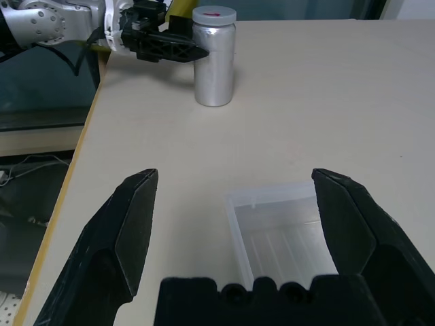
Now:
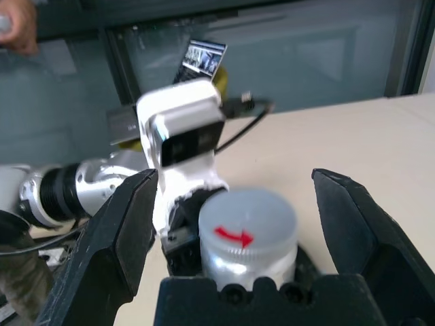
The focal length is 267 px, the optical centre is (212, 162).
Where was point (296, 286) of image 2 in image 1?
on the gripper
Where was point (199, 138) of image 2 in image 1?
moved
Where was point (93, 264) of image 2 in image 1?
on the gripper
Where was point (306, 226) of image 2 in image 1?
[289, 101]
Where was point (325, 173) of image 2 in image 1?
on the gripper
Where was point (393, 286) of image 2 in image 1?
on the gripper
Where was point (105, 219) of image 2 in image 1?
on the gripper
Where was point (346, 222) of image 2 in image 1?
on the gripper
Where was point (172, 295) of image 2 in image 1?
on the gripper
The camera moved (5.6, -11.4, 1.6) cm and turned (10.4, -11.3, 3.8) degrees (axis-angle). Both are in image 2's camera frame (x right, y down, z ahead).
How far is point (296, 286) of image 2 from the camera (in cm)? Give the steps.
In image 1: it moves with the camera, so can't triangulate
Estimated depth ≈ 6.1 cm
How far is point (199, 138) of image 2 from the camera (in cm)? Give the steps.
In image 1: it moved, so can't triangulate
Estimated depth ≈ 16.4 cm
